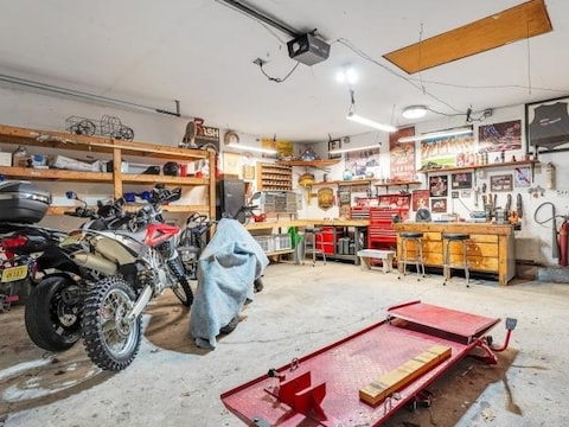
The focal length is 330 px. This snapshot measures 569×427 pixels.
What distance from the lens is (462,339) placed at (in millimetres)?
2274

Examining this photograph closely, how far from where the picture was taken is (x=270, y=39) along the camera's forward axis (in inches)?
131

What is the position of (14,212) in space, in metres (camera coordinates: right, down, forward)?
(-1.78, 0.00, 2.22)

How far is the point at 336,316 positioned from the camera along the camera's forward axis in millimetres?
3543

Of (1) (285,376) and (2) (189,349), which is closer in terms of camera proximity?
(1) (285,376)

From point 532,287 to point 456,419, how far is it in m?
3.89

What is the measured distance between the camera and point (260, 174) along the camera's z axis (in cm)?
753

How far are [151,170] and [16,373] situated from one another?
3.35m

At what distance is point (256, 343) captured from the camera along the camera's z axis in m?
2.86

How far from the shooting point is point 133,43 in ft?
11.2

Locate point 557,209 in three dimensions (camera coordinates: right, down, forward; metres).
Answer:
(4.41, -0.07, 5.11)

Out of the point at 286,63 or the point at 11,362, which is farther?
the point at 286,63

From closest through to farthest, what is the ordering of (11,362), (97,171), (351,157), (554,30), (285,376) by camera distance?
(285,376) → (11,362) → (554,30) → (97,171) → (351,157)

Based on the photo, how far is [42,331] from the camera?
2.57 meters

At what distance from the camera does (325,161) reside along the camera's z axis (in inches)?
311

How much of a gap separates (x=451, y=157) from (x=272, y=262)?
421 cm

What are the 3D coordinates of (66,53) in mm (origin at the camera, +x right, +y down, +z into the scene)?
(-2367, -1740, 3644)

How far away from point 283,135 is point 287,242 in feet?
8.39

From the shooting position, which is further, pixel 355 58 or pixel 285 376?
pixel 355 58

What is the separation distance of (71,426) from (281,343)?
60.3 inches

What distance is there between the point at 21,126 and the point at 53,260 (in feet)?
9.47

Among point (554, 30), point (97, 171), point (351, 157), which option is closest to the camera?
point (554, 30)

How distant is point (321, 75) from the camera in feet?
13.8
